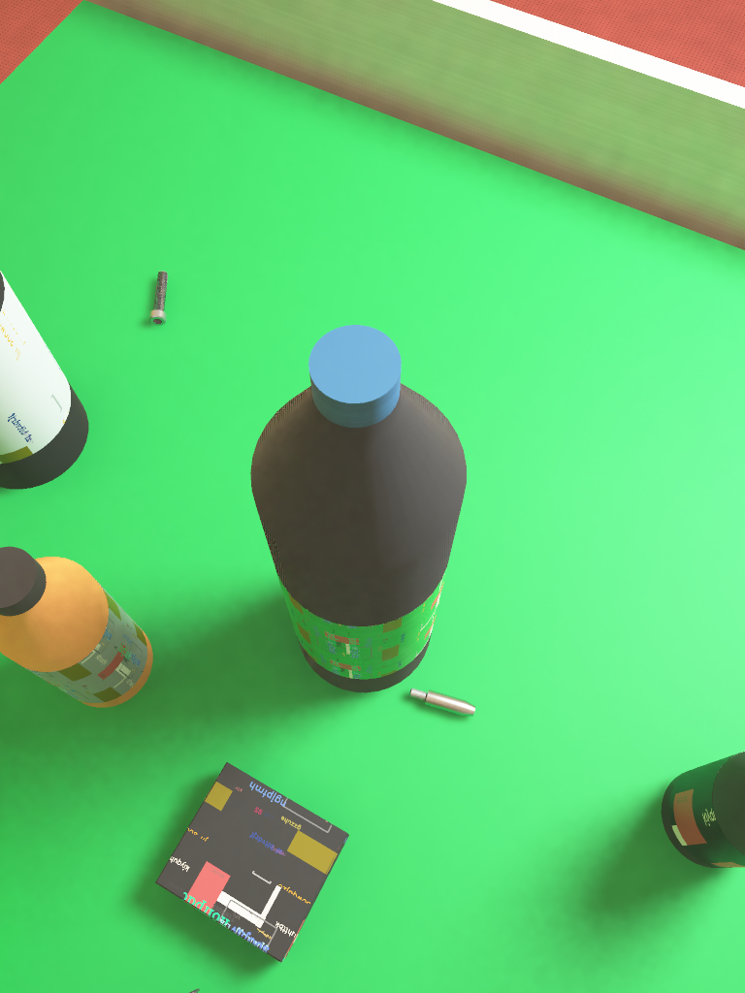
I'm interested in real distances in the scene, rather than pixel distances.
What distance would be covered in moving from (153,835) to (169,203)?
19.24 inches

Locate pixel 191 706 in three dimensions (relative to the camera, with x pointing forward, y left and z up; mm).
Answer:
(538, 114, -132)

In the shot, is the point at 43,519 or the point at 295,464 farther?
the point at 43,519

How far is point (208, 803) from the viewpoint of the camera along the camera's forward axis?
489 mm

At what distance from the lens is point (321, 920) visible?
488 mm

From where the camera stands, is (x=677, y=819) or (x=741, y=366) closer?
(x=677, y=819)

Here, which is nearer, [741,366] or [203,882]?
[203,882]

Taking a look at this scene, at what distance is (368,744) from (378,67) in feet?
1.83

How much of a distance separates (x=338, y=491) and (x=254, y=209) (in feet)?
1.54

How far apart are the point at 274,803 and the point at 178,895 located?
7.0 cm

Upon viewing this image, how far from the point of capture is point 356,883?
0.50 m

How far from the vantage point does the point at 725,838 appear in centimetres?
42.9

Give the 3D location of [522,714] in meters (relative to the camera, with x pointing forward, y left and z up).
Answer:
(0.536, -0.094, -0.137)

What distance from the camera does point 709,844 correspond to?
0.45 metres

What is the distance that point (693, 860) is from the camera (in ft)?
1.63

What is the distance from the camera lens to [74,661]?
0.44 m

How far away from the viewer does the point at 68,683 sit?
47.0 centimetres
